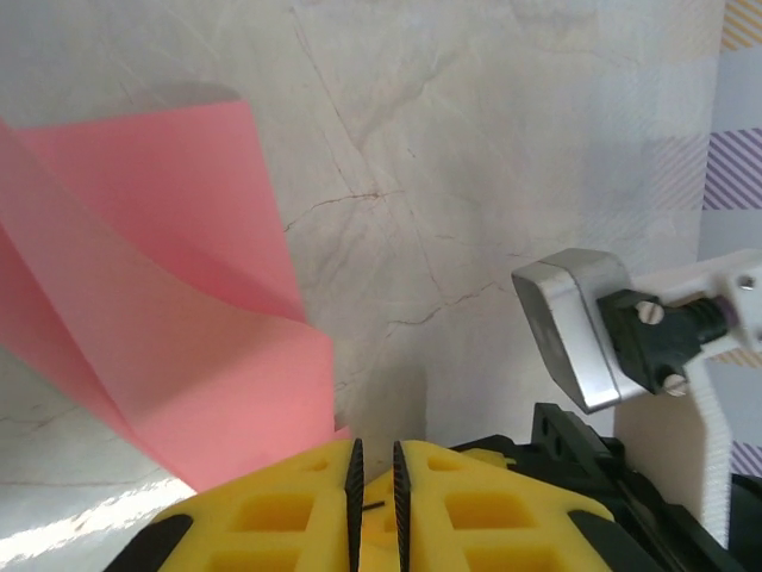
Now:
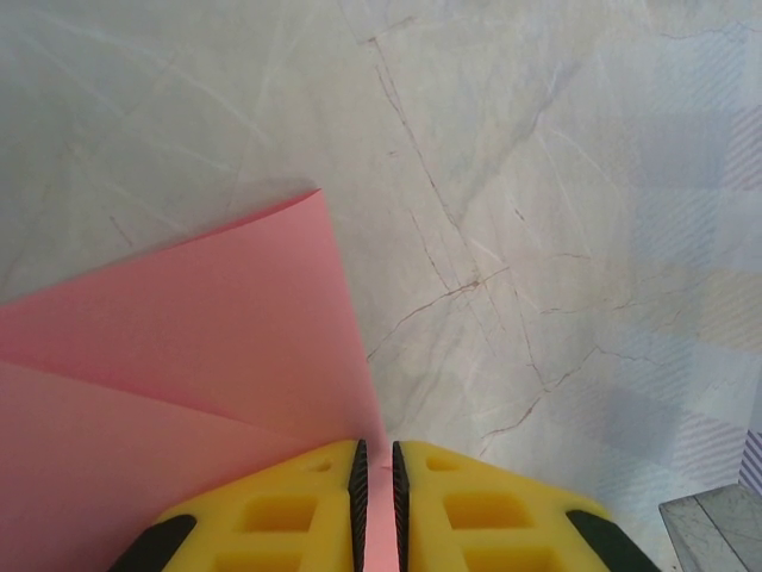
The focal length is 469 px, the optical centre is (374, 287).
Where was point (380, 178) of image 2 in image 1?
[298, 100]
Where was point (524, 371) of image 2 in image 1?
[423, 279]
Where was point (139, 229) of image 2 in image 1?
[138, 96]
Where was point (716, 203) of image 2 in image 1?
[608, 192]
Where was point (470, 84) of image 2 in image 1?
[366, 51]
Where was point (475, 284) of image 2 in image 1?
[375, 195]
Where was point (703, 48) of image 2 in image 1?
[576, 62]
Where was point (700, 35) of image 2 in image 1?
[572, 52]
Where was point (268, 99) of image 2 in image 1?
[221, 34]
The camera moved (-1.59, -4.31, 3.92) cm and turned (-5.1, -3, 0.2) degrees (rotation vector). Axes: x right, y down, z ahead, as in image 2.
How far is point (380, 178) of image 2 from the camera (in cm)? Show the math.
In image 1: (298, 100)
Lens distortion: small
With the camera's turn undone = (298, 100) rotated by (5.1, 3, -0.2) degrees = (320, 52)
Parallax in y = 52 - 178 = -126 px
Pixels from centre = 52 - 287 = -235 px
Depth = (focal length × move down - pixels from centre × move ahead) / parallax = (469 × (-4.31) - (-235) × 3.92) / (-126) = (-2021.39 - (-921.2)) / (-126) = -1100.19 / (-126) = 8.7 cm
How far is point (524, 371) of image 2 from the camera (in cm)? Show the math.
In image 1: (423, 279)
Lens distortion: small
With the camera's turn undone = (423, 279) rotated by (5.1, 3, -0.2) degrees = (448, 237)
Parallax in y = 237 - 371 = -134 px
Pixels from centre = 237 - 287 = -50 px
Depth = (focal length × move down - pixels from centre × move ahead) / parallax = (469 × (-4.31) - (-50) × 3.92) / (-134) = (-2021.39 - (-196)) / (-134) = -1825.39 / (-134) = 13.6 cm
